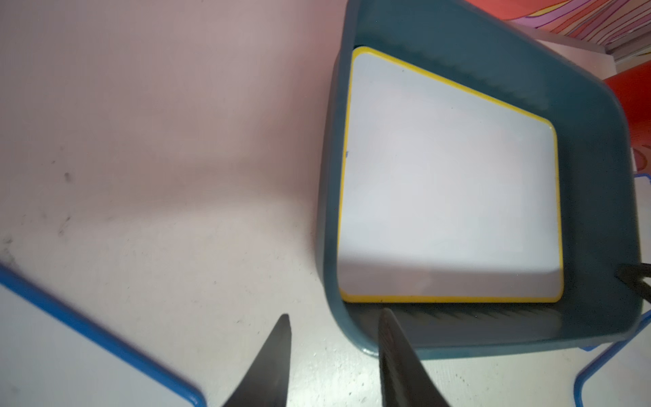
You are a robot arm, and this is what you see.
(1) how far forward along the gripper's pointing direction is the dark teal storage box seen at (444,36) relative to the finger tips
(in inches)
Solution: Approx. 7 inches.
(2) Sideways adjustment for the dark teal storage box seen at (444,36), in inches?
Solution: Close to 4 inches to the right.
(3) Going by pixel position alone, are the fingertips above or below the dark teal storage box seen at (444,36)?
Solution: The fingertips appear below the dark teal storage box seen at (444,36) in the picture.
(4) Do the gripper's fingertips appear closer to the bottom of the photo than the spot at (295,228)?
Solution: Yes.
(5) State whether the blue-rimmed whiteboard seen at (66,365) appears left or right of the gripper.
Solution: Left, judging by the image.
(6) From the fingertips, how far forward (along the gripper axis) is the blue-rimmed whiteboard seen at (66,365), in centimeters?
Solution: Roughly 2 centimeters ahead of the tips.
